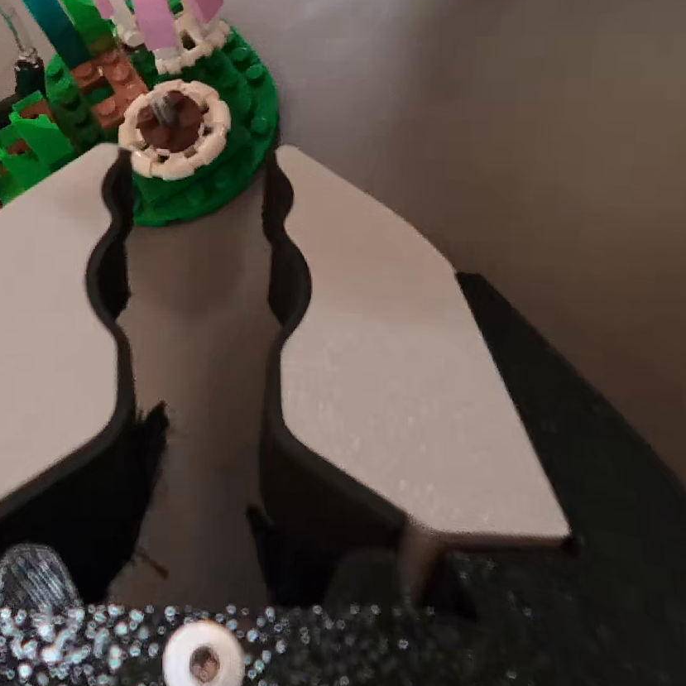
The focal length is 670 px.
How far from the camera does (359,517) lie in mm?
73

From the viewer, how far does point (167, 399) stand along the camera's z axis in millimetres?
158

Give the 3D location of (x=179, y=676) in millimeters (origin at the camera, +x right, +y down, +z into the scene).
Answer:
(-13, 24, 55)

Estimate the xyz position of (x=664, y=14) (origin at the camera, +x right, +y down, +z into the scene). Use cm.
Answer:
(8.1, -8.8, 18.1)

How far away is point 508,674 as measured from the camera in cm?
5.9

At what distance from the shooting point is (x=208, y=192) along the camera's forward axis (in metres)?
0.164

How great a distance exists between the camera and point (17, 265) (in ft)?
0.284

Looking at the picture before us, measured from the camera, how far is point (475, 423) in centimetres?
8.1

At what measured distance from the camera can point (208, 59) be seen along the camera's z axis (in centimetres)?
16.3

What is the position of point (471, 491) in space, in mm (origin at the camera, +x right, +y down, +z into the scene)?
(11, 13, 75)

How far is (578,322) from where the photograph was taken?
162 mm

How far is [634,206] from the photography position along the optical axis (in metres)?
0.168
